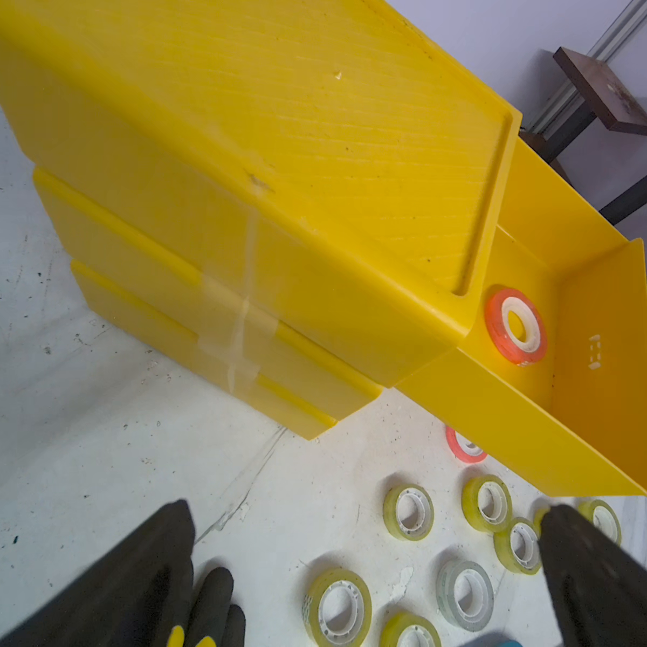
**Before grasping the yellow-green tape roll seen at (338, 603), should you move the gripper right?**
no

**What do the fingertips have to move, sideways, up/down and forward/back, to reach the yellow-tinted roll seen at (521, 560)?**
14.5 cm to the right, 26.5 cm down, 15.2 cm forward

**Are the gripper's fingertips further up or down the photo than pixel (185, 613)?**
up

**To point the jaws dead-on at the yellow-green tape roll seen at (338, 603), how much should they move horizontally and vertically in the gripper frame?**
2.5 cm to the left, 22.2 cm down

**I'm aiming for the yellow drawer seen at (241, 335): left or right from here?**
left

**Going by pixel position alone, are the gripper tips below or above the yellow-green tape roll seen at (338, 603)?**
above

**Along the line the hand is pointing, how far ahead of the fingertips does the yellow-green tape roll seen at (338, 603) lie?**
about 9.5 cm

